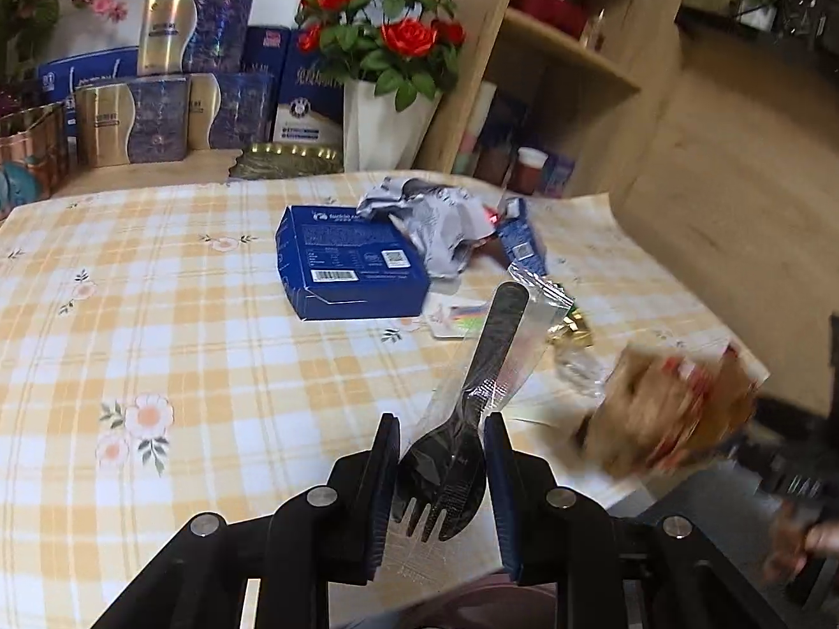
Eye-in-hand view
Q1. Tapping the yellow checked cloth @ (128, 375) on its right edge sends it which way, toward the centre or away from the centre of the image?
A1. Away from the centre.

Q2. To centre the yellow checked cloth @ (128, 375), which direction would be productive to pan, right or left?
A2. Left.

